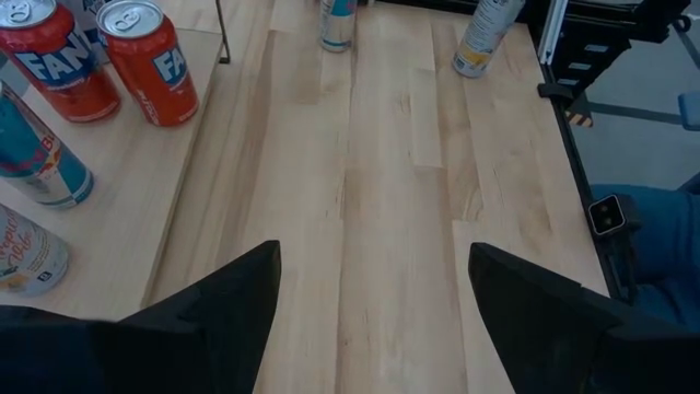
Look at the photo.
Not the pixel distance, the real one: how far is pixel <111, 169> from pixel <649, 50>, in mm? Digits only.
2766

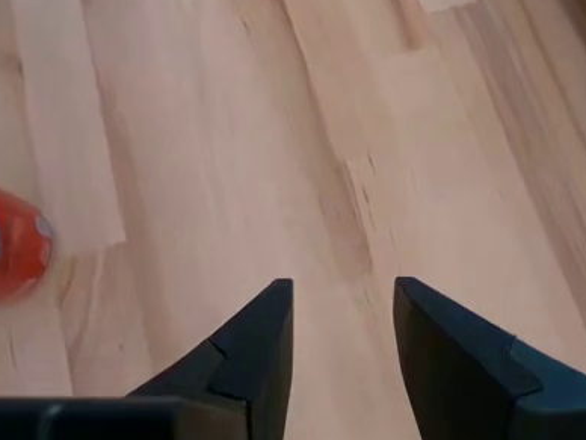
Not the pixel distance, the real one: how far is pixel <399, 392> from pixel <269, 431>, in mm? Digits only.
223

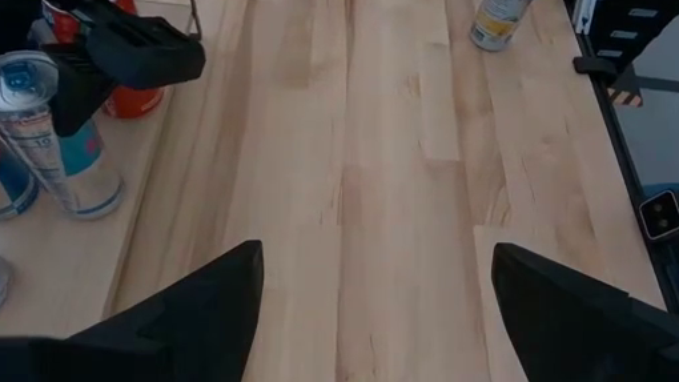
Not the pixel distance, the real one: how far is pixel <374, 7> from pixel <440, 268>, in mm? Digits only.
387

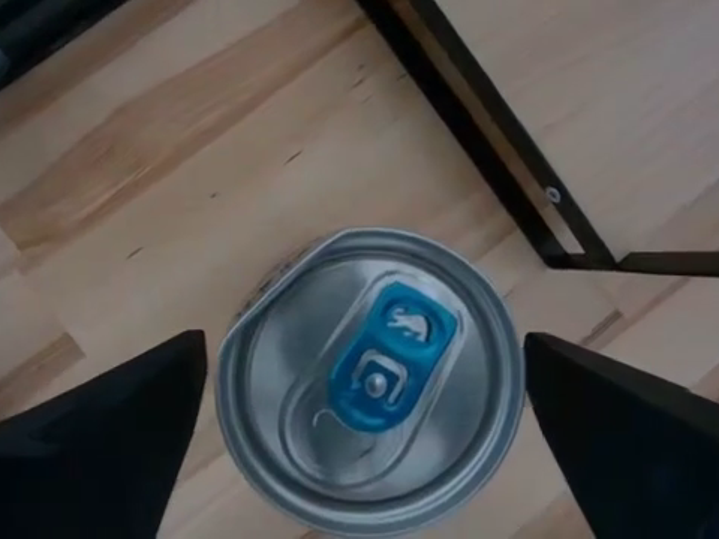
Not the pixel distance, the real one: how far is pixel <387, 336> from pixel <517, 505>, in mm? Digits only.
190

